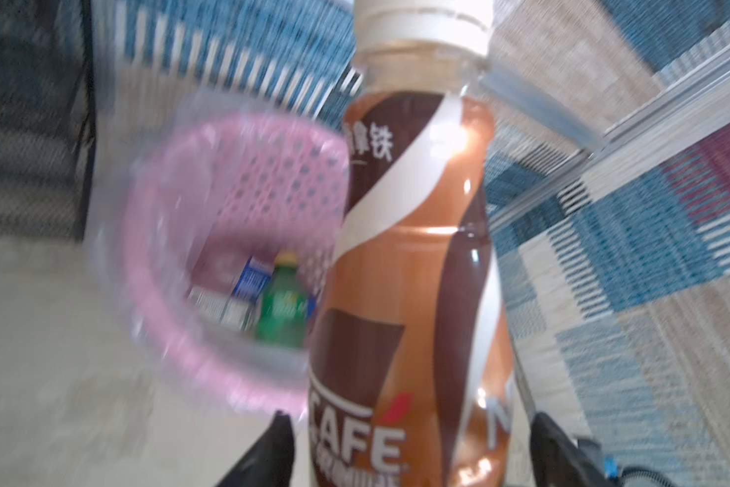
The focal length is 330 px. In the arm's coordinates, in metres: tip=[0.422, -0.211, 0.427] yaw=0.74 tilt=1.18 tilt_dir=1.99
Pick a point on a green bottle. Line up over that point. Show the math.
Green bottle: pixel (285, 300)
Going straight down, the gripper lands at: (409, 430)
Gap right in the picture ≈ 0.045 m, after correcting for the viewing angle (in raw pixels, the point is left of the landing spot)
Gap up in the picture ≈ 0.172 m
Picture right, in the arm's axes = (cos(yaw), sin(yaw)) = (cos(0.74), sin(0.74)) = (0.738, 0.674)
Picture up, in the arm's axes = (-sin(yaw), cos(yaw)) = (-0.674, 0.738)
Move = gap right × picture right + gap up × picture up = 0.045 × (0.738, 0.674) + 0.172 × (-0.674, 0.738) = (-0.083, 0.157) m
New position = tip + move = (0.422, -0.211) + (-0.083, 0.157) = (0.339, -0.054) m
Length of the move = √((-0.083)² + 0.157²) = 0.178 m
Lined up to begin with (within 0.02 m)? 0.178 ≥ 0.02, so no
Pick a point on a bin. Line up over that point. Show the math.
Bin: pixel (161, 238)
Going straight down, the gripper lands at: (409, 430)
Gap right in the picture ≈ -0.087 m
Gap up in the picture ≈ 0.124 m
Picture right, in the arm's axes = (cos(yaw), sin(yaw)) = (cos(0.74), sin(0.74)) = (0.738, 0.674)
Picture up, in the arm's axes = (-sin(yaw), cos(yaw)) = (-0.674, 0.738)
Move = gap right × picture right + gap up × picture up = -0.087 × (0.738, 0.674) + 0.124 × (-0.674, 0.738) = (-0.148, 0.033) m
New position = tip + move = (0.422, -0.211) + (-0.148, 0.033) = (0.274, -0.178) m
Length of the move = √((-0.148)² + 0.033²) = 0.152 m
Lined up to begin with (within 0.02 m)? 0.152 ≥ 0.02, so no
